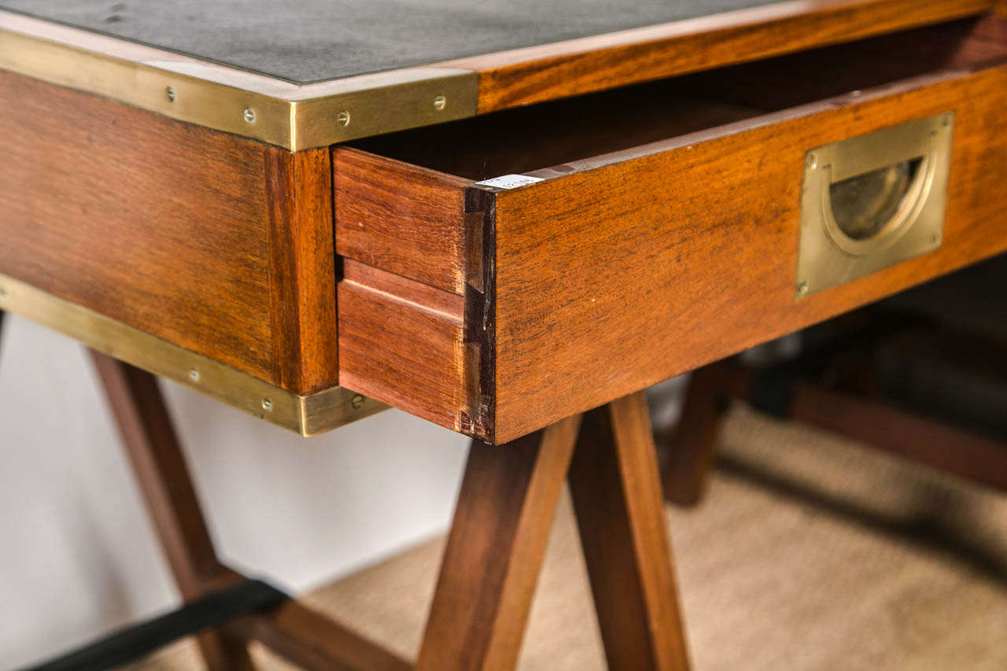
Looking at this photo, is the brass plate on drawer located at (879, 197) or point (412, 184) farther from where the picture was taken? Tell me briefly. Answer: Looks like the brass plate on drawer located at (879, 197).
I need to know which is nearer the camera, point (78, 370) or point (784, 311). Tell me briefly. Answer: Point (784, 311), I think.
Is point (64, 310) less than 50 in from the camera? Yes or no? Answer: Yes.
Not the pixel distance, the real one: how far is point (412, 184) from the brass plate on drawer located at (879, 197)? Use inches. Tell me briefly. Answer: Close to 12.6 in.
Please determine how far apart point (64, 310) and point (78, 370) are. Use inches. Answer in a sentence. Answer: They're about 22.1 in apart.
